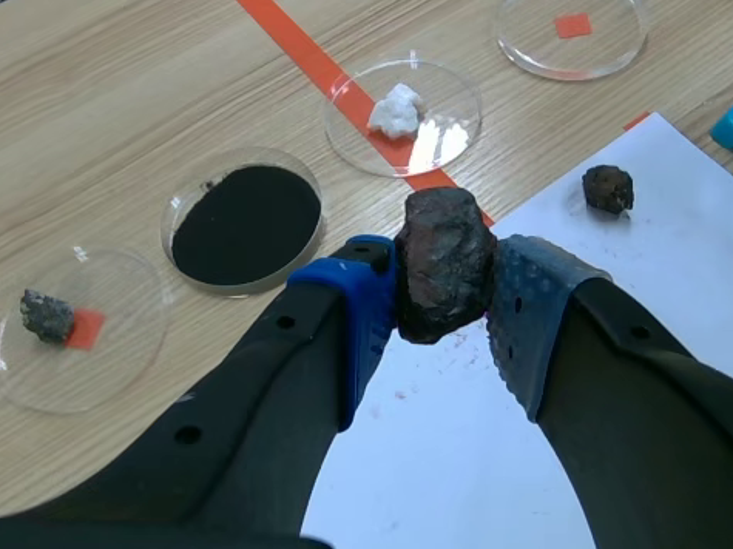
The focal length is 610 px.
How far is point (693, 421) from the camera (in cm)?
8.0
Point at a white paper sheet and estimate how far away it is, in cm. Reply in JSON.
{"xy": [443, 505], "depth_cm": 25.3}
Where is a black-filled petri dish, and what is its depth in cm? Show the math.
Position in the image: (241, 222)
Edges: (190, 278), (303, 164)
Span in the image = √((303 - 190)² + (278 - 164)²) = 161 px
Actual span ≈ 9.0 cm
Distance from the camera = focal length · actual span / span in the image = 610 · 9.0 / 161 = 34.1 cm
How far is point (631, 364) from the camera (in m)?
0.09
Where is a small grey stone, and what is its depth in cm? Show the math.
Position in the image: (50, 316)
Edges: (38, 336), (52, 298)
Span in the image = √((52 - 38)² + (336 - 298)²) = 40 px
Actual span ≈ 2.0 cm
Distance from the camera = focal length · actual span / span in the image = 610 · 2.0 / 40 = 30.5 cm
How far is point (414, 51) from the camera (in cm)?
38.8
